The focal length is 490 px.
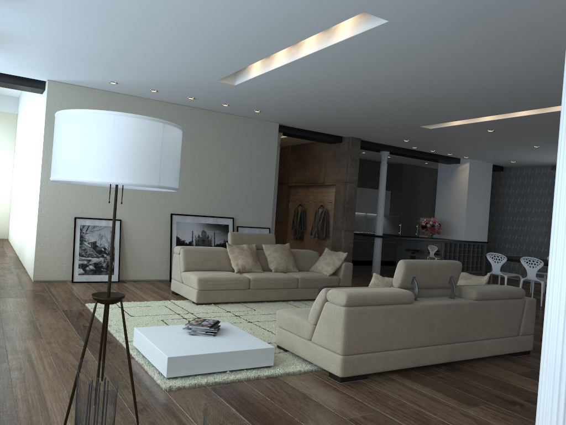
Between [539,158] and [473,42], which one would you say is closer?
[473,42]

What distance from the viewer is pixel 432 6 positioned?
3.88 m

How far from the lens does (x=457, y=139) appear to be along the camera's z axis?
9683 mm

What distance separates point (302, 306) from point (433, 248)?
6171mm

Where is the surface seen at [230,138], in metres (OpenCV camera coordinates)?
(-0.94, -1.34, 8.86)

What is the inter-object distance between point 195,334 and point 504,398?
8.21ft

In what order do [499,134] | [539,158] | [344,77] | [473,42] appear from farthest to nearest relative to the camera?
[539,158]
[499,134]
[344,77]
[473,42]

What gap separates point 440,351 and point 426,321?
35 centimetres

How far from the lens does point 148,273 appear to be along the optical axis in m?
8.16

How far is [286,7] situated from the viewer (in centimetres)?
411

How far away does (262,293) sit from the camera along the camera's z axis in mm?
6782

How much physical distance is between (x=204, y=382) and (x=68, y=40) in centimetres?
405

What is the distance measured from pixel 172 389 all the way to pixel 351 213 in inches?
293

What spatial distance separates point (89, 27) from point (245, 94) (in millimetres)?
2749

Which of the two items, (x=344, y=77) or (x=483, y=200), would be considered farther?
(x=483, y=200)

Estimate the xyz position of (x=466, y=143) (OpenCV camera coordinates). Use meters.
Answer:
(3.78, -1.42, 10.12)

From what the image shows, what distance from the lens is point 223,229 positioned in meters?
8.79

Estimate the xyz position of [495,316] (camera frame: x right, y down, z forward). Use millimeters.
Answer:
(2056, 1008, 4742)

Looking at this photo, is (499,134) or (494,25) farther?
(499,134)

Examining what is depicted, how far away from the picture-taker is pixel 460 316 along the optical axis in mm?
4473

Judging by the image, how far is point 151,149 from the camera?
2.59 meters

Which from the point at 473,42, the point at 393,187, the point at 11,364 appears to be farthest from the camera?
the point at 393,187

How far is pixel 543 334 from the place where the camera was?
2036mm
